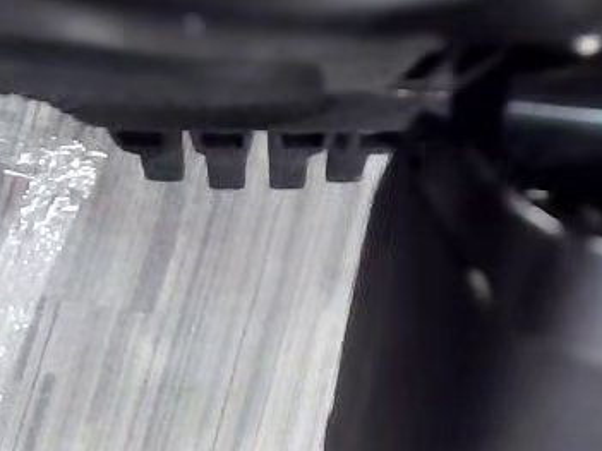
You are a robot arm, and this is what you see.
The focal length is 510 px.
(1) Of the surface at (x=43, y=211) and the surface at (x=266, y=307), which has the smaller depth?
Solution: surface at (x=43, y=211)
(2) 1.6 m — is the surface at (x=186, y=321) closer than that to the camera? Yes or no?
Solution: yes
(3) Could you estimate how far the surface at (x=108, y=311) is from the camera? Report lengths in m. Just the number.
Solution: 0.665
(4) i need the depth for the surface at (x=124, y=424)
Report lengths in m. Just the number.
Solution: 0.709
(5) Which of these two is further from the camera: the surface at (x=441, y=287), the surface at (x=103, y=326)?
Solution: surface at (x=103, y=326)
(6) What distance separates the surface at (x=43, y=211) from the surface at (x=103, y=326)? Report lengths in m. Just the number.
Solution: 0.173
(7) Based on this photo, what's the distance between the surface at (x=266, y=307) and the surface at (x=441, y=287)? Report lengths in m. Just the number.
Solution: 0.762
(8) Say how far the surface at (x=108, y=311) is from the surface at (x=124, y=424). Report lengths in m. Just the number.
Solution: 0.170
